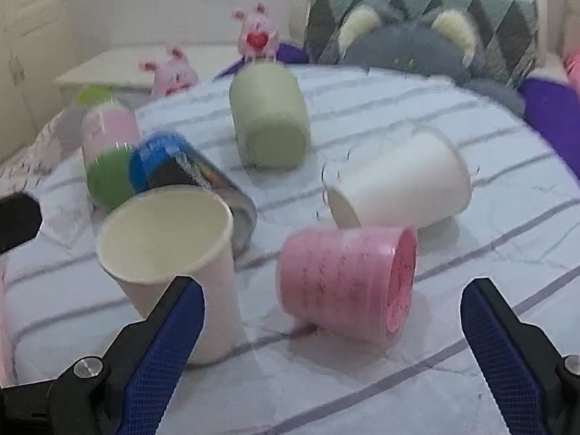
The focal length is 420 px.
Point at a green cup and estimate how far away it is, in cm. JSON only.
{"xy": [268, 106], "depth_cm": 36.9}
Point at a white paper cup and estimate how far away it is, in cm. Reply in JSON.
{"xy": [418, 184], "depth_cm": 27.6}
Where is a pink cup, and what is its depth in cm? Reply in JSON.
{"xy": [346, 281], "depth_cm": 20.9}
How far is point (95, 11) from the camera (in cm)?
165.0
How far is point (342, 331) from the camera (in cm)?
22.0
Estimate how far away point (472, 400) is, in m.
0.19
